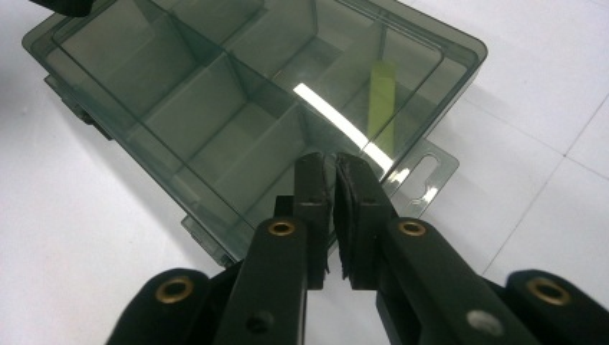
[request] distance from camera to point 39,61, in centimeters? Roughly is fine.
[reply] 16 centimeters
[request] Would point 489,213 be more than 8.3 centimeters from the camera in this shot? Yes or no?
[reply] yes
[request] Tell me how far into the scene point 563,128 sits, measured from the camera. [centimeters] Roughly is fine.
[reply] 16 centimeters
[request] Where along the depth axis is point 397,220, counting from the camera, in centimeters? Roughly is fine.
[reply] 7 centimeters
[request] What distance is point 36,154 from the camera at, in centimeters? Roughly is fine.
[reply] 20 centimeters
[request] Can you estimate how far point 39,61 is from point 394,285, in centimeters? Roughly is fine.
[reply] 20 centimeters
